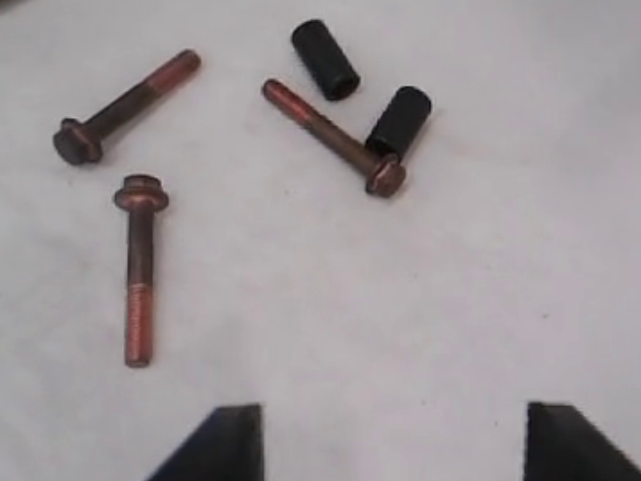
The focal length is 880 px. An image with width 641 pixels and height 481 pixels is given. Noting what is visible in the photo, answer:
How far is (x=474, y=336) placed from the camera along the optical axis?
352 mm

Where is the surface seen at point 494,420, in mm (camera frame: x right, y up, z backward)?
(67, -69, -337)

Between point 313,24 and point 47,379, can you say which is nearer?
point 47,379

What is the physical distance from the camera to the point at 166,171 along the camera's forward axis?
0.37 m

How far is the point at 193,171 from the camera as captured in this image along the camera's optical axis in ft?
1.22

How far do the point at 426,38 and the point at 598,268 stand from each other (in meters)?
0.14

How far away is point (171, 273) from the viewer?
0.35m

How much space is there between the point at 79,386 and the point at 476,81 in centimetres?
22.3

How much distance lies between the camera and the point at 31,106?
14.83 inches

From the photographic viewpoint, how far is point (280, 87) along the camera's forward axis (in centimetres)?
38.9

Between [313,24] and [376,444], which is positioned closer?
[376,444]

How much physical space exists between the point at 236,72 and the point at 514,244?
0.14 m

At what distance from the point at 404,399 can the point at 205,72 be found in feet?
0.56

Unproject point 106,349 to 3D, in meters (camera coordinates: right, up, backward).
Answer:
(-0.078, -0.040, -0.332)

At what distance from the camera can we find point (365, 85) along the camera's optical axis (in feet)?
1.33

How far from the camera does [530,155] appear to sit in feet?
1.31

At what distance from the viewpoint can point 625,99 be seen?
0.42 metres

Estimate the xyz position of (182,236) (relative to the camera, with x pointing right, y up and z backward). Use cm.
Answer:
(-5.5, 0.2, -35.8)

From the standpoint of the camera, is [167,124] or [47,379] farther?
[167,124]

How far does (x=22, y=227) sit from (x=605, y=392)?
0.777 ft

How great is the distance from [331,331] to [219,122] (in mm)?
106
